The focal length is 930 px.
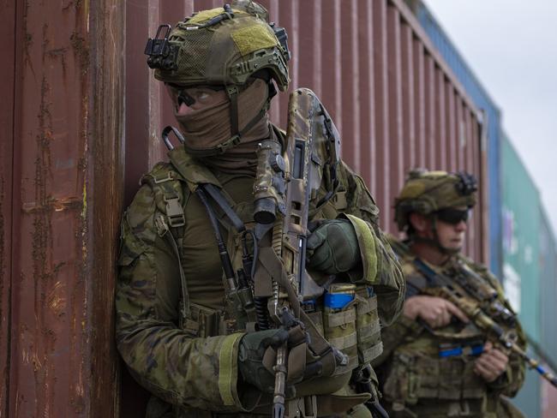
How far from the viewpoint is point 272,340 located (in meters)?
2.31

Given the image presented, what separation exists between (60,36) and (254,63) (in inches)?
22.6

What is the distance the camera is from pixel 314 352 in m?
2.43

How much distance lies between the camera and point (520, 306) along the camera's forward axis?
13.5 meters

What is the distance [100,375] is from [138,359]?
158 mm

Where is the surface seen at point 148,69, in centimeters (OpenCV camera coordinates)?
(-42, -45, 303)

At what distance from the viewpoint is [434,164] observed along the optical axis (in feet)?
24.6

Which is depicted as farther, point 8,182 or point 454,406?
point 454,406

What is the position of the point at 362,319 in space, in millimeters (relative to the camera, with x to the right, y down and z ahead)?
(249, 327, 2744)

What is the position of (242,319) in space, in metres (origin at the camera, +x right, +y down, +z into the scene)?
(-0.10, 0.30, 2.56)

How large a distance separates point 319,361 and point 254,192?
18.6 inches

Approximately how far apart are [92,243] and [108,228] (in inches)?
3.4

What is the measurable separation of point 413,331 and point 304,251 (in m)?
2.09

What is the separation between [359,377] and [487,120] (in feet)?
25.5

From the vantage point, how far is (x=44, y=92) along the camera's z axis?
8.84 feet

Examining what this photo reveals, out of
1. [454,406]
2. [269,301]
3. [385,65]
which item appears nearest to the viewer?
[269,301]

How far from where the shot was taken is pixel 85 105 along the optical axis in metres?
2.63

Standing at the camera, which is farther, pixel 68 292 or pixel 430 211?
pixel 430 211

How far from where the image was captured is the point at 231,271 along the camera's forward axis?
257 cm

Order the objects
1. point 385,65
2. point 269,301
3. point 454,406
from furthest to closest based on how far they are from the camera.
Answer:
point 385,65 > point 454,406 > point 269,301

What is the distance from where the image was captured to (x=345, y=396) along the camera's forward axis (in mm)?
2697

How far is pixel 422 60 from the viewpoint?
726 cm

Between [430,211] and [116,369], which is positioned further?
[430,211]
